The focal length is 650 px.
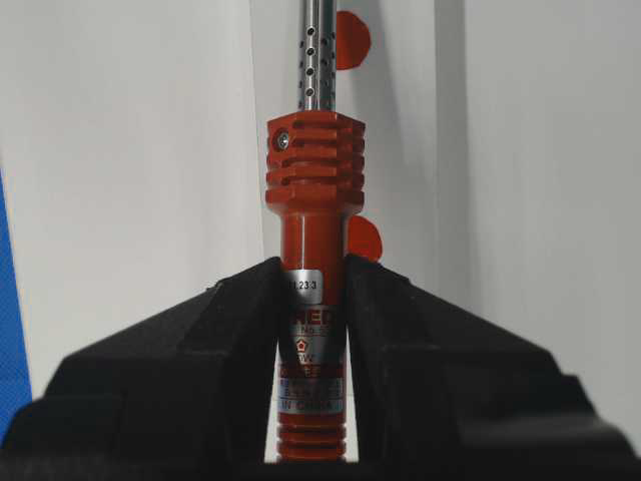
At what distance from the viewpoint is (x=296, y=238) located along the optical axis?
0.154 meters

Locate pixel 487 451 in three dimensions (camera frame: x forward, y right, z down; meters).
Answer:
(0.069, 0.018, 0.021)

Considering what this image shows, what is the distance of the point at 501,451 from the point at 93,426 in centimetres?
4.4

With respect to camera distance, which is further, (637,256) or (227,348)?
(637,256)

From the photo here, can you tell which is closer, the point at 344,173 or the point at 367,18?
the point at 344,173

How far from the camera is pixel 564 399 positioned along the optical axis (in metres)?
0.076

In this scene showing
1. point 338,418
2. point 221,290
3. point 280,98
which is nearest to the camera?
point 221,290

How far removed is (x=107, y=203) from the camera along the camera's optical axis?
0.721ft

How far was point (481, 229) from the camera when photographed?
221 millimetres

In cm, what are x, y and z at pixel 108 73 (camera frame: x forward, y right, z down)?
(21.4, -6.8, -5.8)

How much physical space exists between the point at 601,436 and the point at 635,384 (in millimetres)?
181

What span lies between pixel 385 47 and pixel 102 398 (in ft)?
0.481

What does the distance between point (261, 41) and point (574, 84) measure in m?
0.105

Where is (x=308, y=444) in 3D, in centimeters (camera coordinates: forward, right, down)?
(14.8, -0.2, 4.4)

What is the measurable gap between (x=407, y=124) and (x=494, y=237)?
5.4 cm

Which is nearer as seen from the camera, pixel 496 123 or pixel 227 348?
pixel 227 348

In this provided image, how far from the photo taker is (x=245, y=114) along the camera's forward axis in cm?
21.6

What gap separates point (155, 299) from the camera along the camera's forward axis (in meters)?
0.224

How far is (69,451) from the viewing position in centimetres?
6.8

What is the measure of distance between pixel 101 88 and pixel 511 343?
17.2cm

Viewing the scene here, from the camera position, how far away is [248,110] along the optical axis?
0.707ft

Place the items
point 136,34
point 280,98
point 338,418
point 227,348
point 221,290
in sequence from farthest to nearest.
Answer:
point 136,34
point 280,98
point 338,418
point 221,290
point 227,348

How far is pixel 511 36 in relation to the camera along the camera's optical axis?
21.4 centimetres
